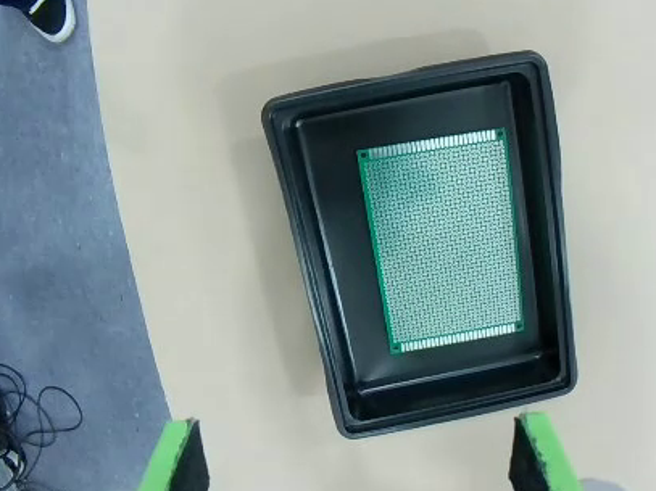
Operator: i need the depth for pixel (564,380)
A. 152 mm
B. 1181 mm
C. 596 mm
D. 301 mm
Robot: D. 301 mm
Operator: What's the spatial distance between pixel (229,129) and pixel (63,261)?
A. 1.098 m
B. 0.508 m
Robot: A. 1.098 m
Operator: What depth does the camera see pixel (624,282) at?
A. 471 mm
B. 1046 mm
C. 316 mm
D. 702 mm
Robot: C. 316 mm
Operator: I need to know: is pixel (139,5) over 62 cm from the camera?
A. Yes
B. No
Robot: B. No
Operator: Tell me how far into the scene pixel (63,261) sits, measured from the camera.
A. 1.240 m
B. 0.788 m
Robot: A. 1.240 m
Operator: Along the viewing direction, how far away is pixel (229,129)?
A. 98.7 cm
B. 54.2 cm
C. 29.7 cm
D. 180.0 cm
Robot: C. 29.7 cm
